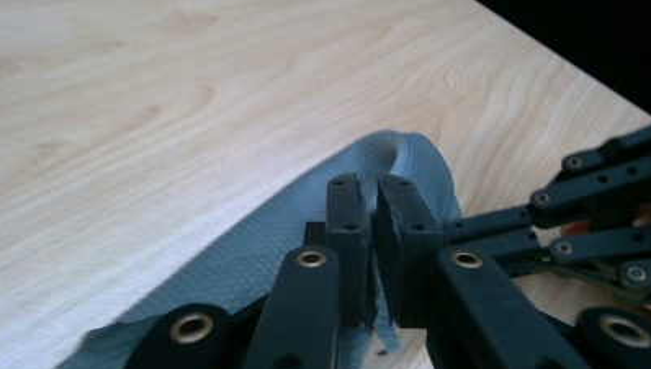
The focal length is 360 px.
Operator: How far from the camera would you say the surface at column 493, row 111 is? Tell me briefly.
Robot: The camera is 0.271 m from the surface at column 493, row 111.
Operator: How far from the camera would you say the surface at column 139, row 106 is? Tell me briefly.
Robot: The camera is 0.188 m from the surface at column 139, row 106.
Operator: How far from the camera would you say the surface at column 331, row 44 is? Tell me briefly.
Robot: The camera is 0.269 m from the surface at column 331, row 44.
Operator: How far from the camera would you say the surface at column 203, row 10 is? Tell me briefly.
Robot: The camera is 0.253 m from the surface at column 203, row 10.
Operator: How far from the camera would you say the surface at column 350, row 124 is? Tell me briefly.
Robot: The camera is 0.221 m from the surface at column 350, row 124.
Operator: How far from the camera would you say the surface at column 502, row 17 is? Tell me briefly.
Robot: The camera is 0.428 m from the surface at column 502, row 17.
Operator: i need the depth for the surface at column 568, row 306
Tell me briefly.
Robot: That's 0.181 m.
Operator: how far between the surface at column 139, row 106 and the surface at column 203, row 10
Tell me briefly.
Robot: It's about 0.107 m.
